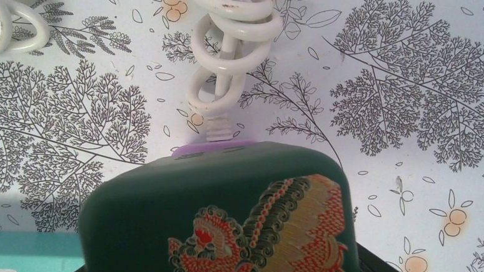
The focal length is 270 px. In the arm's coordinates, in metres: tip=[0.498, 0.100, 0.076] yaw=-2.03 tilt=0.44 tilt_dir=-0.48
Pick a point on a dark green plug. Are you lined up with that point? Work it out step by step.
Dark green plug: pixel (227, 218)
Where the gripper would land: (236, 247)
Error right in the image ≈ -0.002 m
Error up in the image ≈ 0.019 m
Image right, in the arm's axes = (cos(yaw), sin(yaw)) = (cos(-2.03), sin(-2.03)) = (-0.443, -0.896)
Image up, in the arm's axes = (-sin(yaw), cos(yaw)) = (0.896, -0.443)
Move = error right · image right + error up · image up = -0.002 · (-0.443, -0.896) + 0.019 · (0.896, -0.443) = (0.018, -0.007) m
New position = tip + move = (0.498, 0.100) + (0.018, -0.007) = (0.516, 0.093) m
Distance to move = √(0.018² + (-0.007)²) = 0.019 m
Lined up (within 0.02 m)? 0.019 < 0.02, so yes
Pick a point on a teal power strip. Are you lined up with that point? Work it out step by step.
Teal power strip: pixel (14, 256)
Where the gripper would land: (236, 247)
Error right in the image ≈ -0.113 m
Error up in the image ≈ -0.017 m
Image right, in the arm's axes = (cos(yaw), sin(yaw)) = (cos(-2.03), sin(-2.03)) = (-0.443, -0.896)
Image up, in the arm's axes = (-sin(yaw), cos(yaw)) = (0.896, -0.443)
Move = error right · image right + error up · image up = -0.113 · (-0.443, -0.896) + (-0.017) · (0.896, -0.443) = (0.035, 0.109) m
New position = tip + move = (0.498, 0.100) + (0.035, 0.109) = (0.533, 0.209) m
Distance to move = √(0.035² + 0.109²) = 0.114 m
Lined up (within 0.02 m)? 0.114 ≥ 0.02, so no
